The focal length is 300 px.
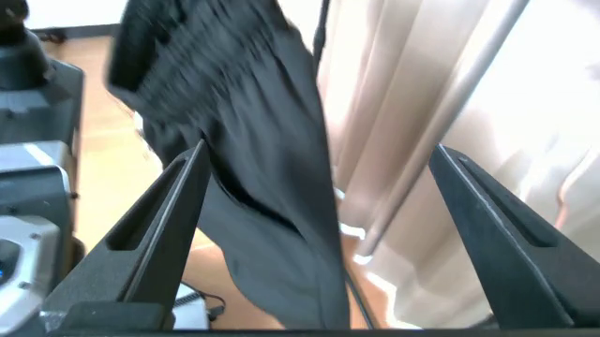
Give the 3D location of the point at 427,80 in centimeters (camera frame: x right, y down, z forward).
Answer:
(34.0, -23.3, 76.9)

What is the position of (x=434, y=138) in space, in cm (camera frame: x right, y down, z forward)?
(34.9, -8.3, 75.4)

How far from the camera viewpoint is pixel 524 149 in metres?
0.546

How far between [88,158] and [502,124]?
1700 millimetres

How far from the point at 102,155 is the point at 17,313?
1397 mm

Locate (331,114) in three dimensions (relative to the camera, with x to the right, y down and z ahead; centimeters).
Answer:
(15.5, -25.1, 134.1)

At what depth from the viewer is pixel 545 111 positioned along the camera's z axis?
1.597ft

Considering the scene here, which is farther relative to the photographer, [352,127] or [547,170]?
[352,127]

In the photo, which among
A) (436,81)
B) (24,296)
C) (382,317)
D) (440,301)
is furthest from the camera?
(382,317)

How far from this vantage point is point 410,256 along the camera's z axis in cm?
105.5

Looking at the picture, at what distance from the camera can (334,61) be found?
3.851 ft

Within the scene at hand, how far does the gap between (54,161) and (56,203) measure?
0.062m

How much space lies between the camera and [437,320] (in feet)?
3.357

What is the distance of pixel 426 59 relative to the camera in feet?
2.409

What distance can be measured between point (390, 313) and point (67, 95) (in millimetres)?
1235

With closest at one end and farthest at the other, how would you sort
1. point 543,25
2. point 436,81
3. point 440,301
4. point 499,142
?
point 543,25 < point 499,142 < point 436,81 < point 440,301

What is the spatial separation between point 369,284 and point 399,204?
45.5 cm

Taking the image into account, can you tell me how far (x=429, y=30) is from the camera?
0.687 meters

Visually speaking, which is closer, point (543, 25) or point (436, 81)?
point (543, 25)

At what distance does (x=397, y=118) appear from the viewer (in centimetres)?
91.4

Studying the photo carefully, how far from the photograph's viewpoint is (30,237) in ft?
1.182

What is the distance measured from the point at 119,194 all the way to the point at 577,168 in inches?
61.59

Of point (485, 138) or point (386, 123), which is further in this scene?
point (386, 123)
